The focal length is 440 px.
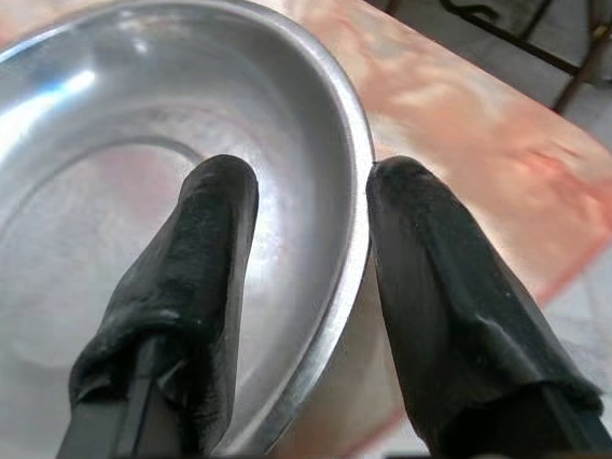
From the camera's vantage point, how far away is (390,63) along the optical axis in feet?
0.529

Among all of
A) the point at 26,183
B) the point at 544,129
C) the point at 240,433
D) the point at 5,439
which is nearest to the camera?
the point at 240,433

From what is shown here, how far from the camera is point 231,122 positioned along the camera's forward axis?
0.532 feet

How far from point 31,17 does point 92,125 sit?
0.109 metres

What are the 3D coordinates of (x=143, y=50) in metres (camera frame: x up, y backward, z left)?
(0.073, -0.174, 0.066)

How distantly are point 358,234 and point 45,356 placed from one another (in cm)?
10.2

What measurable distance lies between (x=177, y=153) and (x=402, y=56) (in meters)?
0.093

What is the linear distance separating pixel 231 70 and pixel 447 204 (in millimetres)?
113

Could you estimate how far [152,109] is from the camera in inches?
6.97

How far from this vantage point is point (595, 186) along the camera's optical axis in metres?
0.130

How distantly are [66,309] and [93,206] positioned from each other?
0.142 ft

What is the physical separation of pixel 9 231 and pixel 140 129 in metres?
0.063

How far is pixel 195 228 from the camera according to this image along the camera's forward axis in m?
0.064

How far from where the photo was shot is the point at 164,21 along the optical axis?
16.6 centimetres

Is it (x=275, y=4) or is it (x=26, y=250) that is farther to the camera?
(x=275, y=4)

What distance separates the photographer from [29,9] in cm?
24.5

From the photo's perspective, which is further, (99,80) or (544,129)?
(99,80)

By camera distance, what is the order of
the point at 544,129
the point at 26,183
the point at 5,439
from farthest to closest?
the point at 26,183
the point at 544,129
the point at 5,439

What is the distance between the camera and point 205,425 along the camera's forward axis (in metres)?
0.066

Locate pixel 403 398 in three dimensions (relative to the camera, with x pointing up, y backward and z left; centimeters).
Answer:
(-3.1, -8.0, -1.8)

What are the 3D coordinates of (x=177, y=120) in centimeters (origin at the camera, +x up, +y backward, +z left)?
(4.4, -17.2, 5.2)

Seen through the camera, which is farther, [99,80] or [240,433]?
[99,80]

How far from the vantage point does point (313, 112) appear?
140 mm
